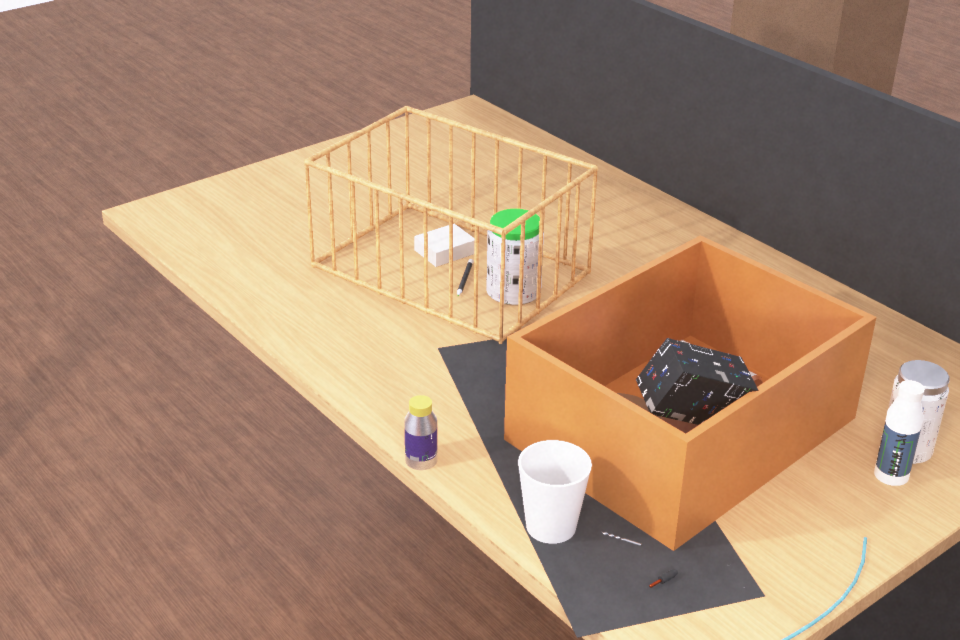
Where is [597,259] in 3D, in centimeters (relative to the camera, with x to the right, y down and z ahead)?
(19.8, -10.2, 222.7)

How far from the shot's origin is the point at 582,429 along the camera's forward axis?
167.7 cm

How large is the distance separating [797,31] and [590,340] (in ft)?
6.86

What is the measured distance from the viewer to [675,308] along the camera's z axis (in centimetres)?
196.7

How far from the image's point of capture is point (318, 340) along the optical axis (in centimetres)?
201.2

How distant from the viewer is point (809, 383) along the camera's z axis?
1710 mm

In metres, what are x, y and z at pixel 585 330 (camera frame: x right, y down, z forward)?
(0.145, 0.014, 1.822)

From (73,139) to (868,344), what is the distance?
340.4cm

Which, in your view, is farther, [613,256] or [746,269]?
[613,256]

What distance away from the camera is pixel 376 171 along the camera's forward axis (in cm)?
249.1

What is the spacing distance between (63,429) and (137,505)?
0.36 metres

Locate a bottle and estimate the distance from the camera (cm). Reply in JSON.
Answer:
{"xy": [900, 435], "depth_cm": 170.1}

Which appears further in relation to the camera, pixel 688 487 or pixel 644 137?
pixel 644 137

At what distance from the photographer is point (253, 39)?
5324 mm

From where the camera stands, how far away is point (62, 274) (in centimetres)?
378.3

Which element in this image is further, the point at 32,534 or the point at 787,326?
the point at 32,534

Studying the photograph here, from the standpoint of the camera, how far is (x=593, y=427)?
1.66 meters

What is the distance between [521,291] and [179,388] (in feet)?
5.15
